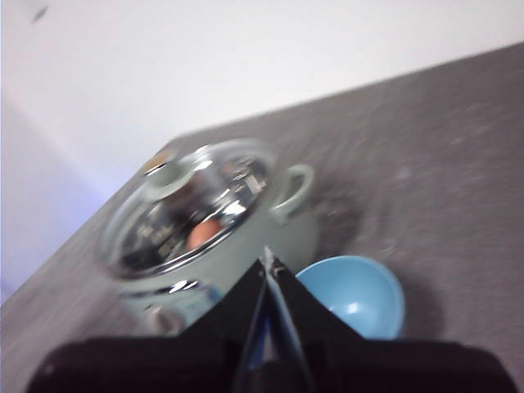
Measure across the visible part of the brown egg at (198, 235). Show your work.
Real span ≈ 4.8 cm
Edges: (187, 244), (217, 221)
Span in pixels = sqrt((217 - 187)^2 + (244 - 221)^2) = 38 px
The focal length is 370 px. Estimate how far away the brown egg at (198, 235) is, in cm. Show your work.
Depth = focal length * real span / span in pixels = 370 * 4.8 / 38 = 46.7 cm
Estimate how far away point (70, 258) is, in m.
0.797
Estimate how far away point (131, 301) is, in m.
0.375
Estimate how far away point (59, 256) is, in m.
0.831
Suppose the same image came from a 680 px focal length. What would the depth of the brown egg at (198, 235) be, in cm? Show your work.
Depth = focal length * real span / span in pixels = 680 * 4.8 / 38 = 85.9 cm
